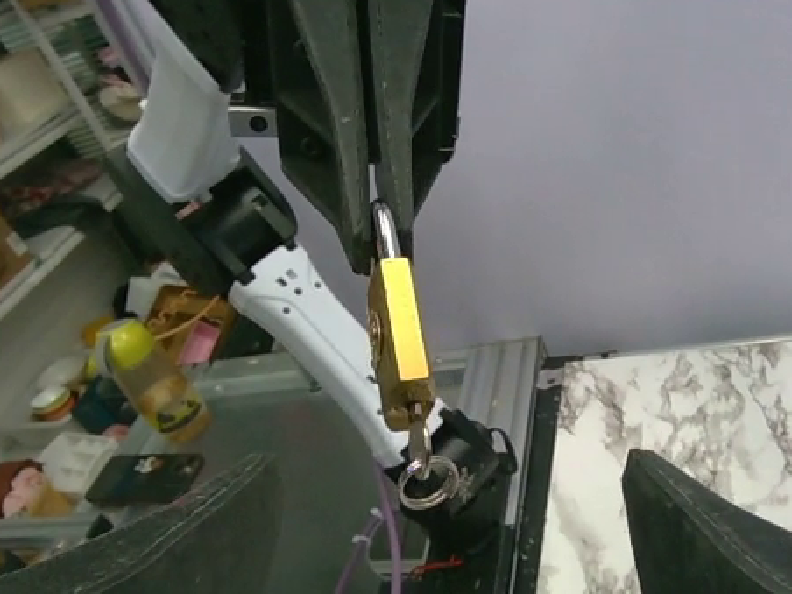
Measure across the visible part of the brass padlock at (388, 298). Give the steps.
Actual size ≈ 5.7 cm
Edge pixels: (372, 210), (413, 427)
Apparent size = √((413 - 372)² + (427 - 210)²) = 221 px
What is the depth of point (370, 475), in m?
0.773
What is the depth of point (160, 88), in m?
0.411
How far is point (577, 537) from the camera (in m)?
0.637
